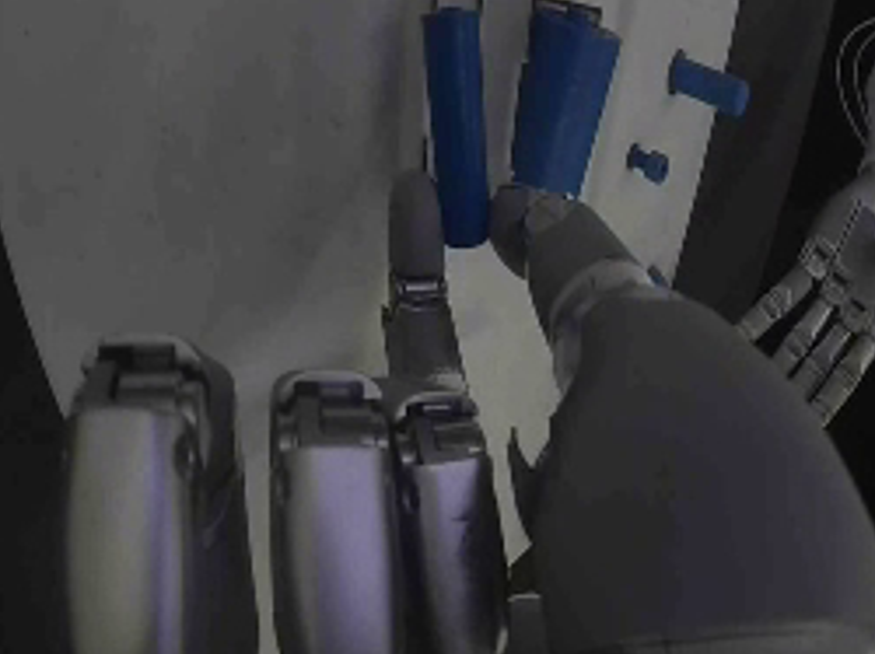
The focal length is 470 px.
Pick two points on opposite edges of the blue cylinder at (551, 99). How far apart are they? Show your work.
Actual span ≈ 2.7 cm
Edges: (520, 94), (599, 109)
Span in the image = sqrt((599 - 520)^2 + (109 - 94)^2) = 80 px
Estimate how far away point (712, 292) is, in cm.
48.0
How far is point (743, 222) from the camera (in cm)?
48.5
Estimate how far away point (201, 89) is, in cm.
9.5
